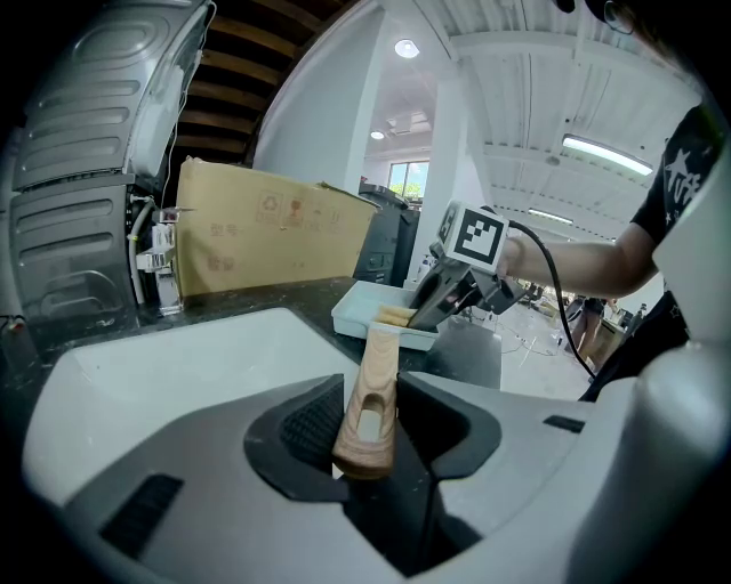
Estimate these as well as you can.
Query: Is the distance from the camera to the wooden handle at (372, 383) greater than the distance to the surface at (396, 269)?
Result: No
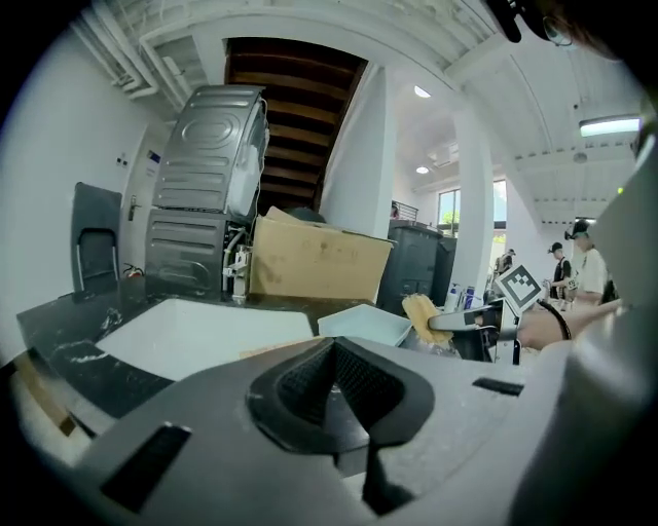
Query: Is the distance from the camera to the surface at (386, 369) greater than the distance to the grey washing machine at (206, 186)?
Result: No
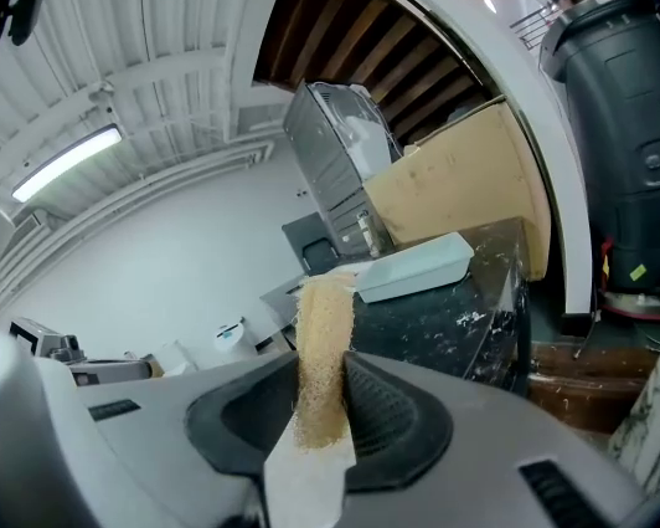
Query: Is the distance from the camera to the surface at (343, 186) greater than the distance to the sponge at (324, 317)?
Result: Yes
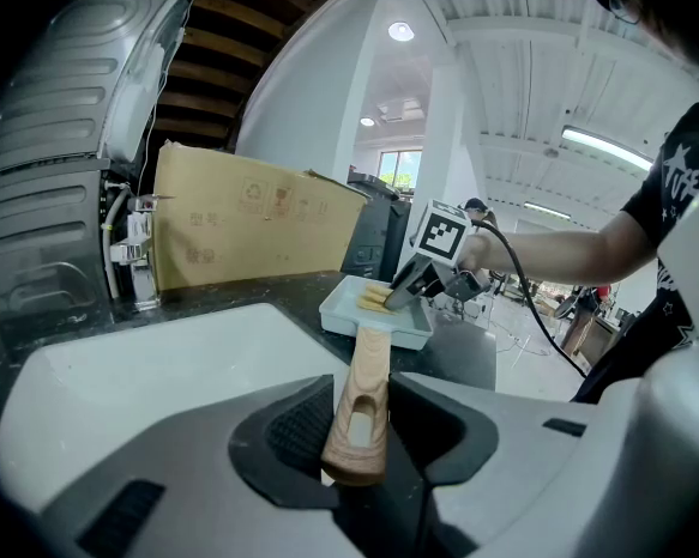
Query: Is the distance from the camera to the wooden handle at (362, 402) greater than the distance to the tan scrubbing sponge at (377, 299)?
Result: No
